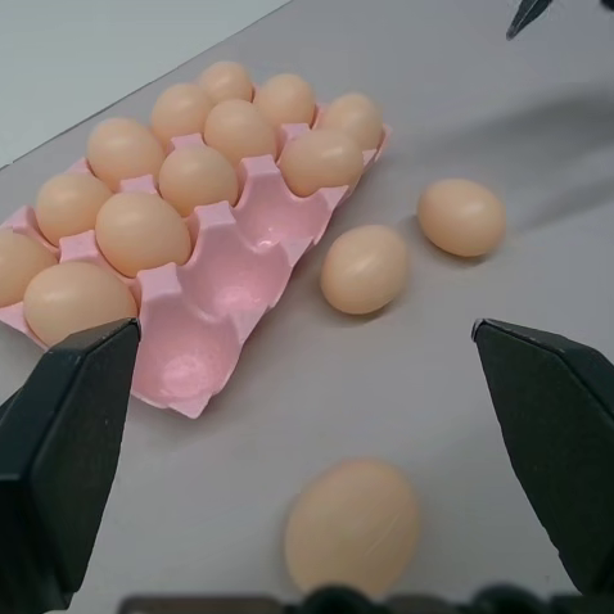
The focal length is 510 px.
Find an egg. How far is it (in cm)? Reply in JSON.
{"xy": [352, 532], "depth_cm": 14.3}
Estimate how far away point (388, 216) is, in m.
0.269
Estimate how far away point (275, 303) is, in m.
0.213
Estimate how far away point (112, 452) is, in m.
0.085
